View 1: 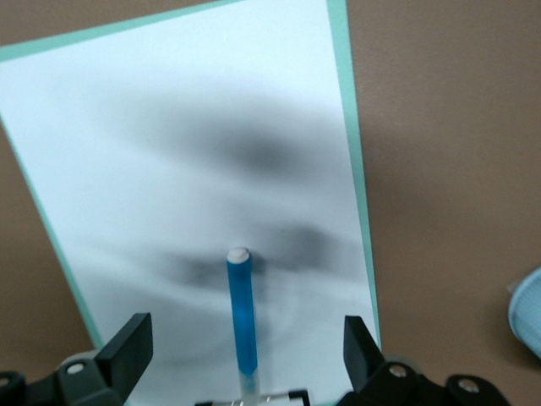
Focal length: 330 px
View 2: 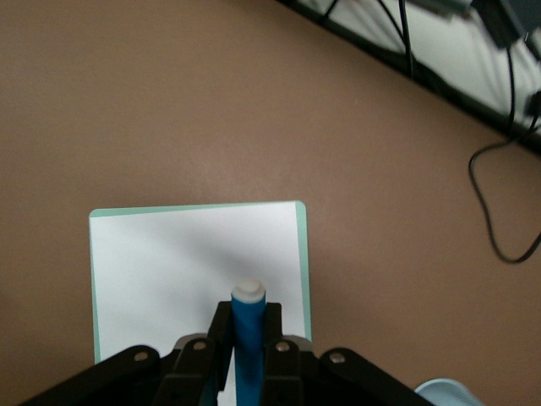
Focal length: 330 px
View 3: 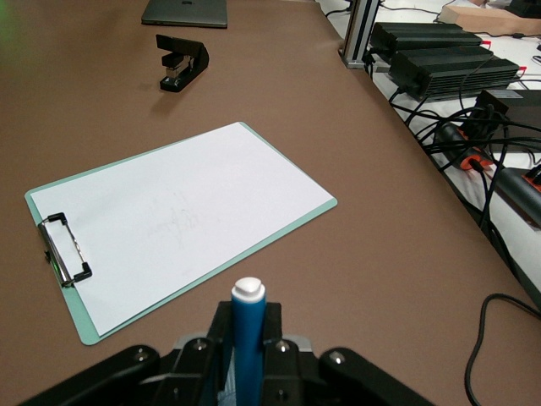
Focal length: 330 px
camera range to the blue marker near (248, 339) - 145mm
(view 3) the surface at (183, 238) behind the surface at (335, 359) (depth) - 246mm
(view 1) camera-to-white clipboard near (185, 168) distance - 215mm
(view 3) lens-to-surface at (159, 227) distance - 362mm
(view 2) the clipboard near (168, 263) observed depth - 335mm
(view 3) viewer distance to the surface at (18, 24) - 728mm
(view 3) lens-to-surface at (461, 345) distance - 301mm
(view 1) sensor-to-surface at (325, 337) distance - 252mm
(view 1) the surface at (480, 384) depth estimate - 95mm
